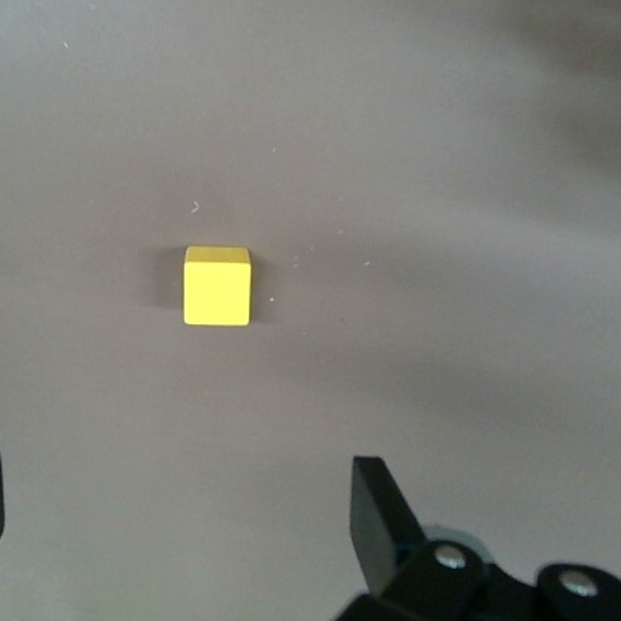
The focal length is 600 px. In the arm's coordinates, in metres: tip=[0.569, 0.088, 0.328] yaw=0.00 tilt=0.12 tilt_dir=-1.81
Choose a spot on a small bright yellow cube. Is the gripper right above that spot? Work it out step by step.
Small bright yellow cube: at (215, 271)
Going straight down, the gripper lands at: (216, 232)
Error right in the picture ≈ 0.001 m
Error up in the picture ≈ -0.019 m
Picture right, in the arm's axes = (cos(yaw), sin(yaw)) = (cos(0.00), sin(0.00)) = (1.000, 0.000)
Picture up, in the arm's axes = (-sin(yaw), cos(yaw)) = (0.000, 1.000)
Move = error right * picture right + error up * picture up = 0.001 * (1.000, 0.000) + (-0.019) * (0.000, 1.000) = (0.001, -0.019) m
Target = tip + move = (0.569, 0.088) + (0.001, -0.019) = (0.570, 0.069) m
Length of the move = sqrt(0.001^2 + (-0.019)^2) = 0.019 m
Lined up (within 0.02 m)? 0.019 < 0.02, so yes
